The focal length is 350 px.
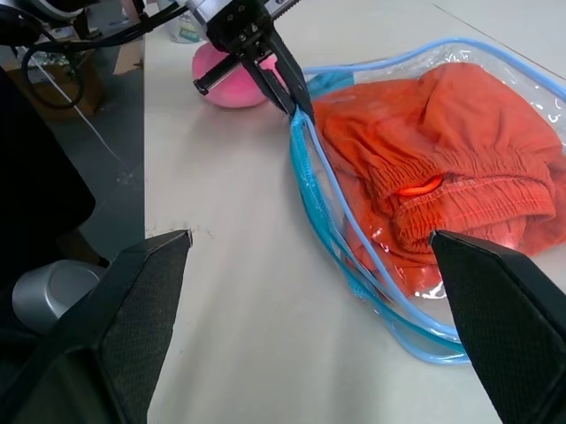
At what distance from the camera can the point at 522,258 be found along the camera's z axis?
0.073 m

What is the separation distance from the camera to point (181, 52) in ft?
1.532

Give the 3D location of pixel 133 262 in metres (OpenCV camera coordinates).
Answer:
(-0.029, 0.011, 0.071)

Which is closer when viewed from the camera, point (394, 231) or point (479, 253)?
point (479, 253)

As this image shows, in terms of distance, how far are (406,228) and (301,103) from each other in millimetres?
128

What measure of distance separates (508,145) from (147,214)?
0.265m

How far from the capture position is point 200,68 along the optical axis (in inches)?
12.05

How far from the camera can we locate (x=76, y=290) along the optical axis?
1.269ft

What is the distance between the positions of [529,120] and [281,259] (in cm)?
19.8

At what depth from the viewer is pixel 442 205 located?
198mm

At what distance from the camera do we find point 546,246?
0.190m

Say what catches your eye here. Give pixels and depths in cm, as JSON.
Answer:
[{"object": "blue zipper strips", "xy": [354, 266], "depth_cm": 20.8}]

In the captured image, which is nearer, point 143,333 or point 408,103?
point 143,333

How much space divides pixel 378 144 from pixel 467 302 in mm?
175

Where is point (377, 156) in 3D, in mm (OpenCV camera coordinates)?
(65, -36, 231)

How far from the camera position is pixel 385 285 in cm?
19.2

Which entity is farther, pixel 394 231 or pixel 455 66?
pixel 455 66

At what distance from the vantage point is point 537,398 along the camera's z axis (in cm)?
5.9
